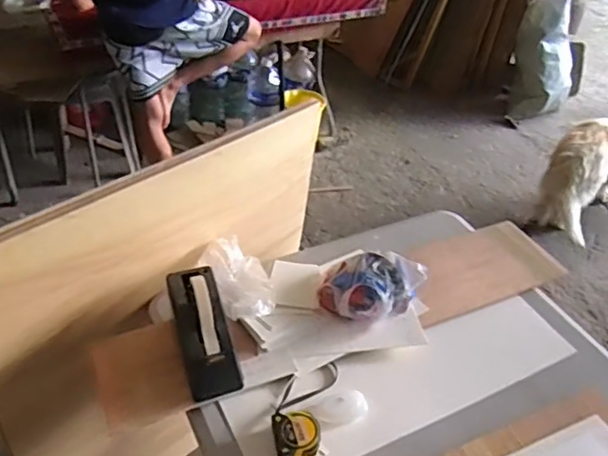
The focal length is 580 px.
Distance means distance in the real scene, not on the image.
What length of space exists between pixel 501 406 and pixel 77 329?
0.69 m

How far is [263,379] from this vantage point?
0.91m

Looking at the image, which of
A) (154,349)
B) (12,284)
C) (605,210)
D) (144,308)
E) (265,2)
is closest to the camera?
(12,284)

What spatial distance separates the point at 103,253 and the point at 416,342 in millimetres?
532

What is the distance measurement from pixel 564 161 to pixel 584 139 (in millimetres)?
140

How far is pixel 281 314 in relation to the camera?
982 mm

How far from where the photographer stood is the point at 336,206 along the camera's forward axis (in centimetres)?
249.8

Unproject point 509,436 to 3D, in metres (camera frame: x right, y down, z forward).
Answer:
(0.308, 0.312, 0.867)

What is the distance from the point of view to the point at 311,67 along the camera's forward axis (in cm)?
286.0

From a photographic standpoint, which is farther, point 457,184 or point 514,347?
point 457,184

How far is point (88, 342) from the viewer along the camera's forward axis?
0.98m

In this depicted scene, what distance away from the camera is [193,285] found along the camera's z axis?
893 mm

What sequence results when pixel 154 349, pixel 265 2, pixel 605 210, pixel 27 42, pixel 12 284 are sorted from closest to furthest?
pixel 12 284
pixel 154 349
pixel 27 42
pixel 265 2
pixel 605 210

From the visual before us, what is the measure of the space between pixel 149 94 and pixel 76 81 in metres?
0.28

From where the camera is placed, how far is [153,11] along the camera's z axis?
182.3 centimetres

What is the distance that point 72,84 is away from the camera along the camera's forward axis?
212.8 centimetres

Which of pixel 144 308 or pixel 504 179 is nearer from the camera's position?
pixel 144 308

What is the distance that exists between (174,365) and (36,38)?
148.9 cm

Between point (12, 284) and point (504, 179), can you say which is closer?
point (12, 284)

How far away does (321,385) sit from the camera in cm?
92.2

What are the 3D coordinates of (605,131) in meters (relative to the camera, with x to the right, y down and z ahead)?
(1.191, -0.380, 2.280)

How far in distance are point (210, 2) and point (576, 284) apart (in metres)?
1.67

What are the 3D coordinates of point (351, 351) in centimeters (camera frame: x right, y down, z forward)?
(7.9, 20.5, 96.9)
